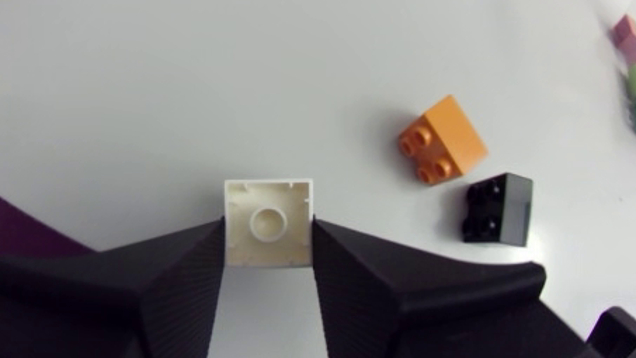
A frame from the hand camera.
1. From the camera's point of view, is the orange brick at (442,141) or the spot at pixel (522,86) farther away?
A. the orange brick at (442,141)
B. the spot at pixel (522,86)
B.
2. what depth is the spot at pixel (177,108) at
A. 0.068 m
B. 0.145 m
B.
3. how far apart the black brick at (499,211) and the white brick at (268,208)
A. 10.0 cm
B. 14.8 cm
A.
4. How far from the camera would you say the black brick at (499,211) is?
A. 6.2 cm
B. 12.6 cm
B.
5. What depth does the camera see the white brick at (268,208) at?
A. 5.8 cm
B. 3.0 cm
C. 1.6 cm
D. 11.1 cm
D.
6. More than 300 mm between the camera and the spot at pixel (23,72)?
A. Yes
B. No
B.
